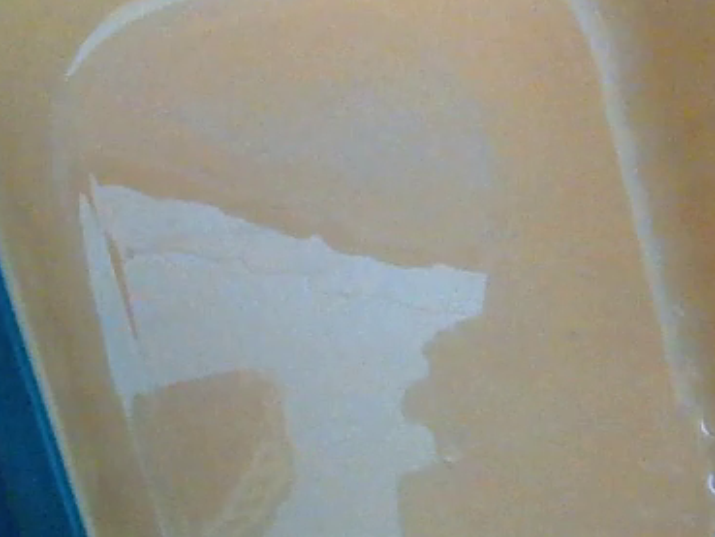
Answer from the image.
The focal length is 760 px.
Query: I'd like the distance from the camera to the spot at (169, 390). Tell me briefly.
Result: Roughly 142 mm from the viewpoint.
Query: Let me know how far beyond the spot at (212, 239) the spot at (537, 107) sits along the viewing direction. Tell me briefly.
Result: 33 mm farther.
Query: What distance separates the spot at (537, 107) from the spot at (619, 196)? Answer in a sentence.
Result: I'd say 30 mm.
Query: Compute the depth of the spot at (605, 121) in camera coordinates. Tell me briefly.
Result: About 189 mm.
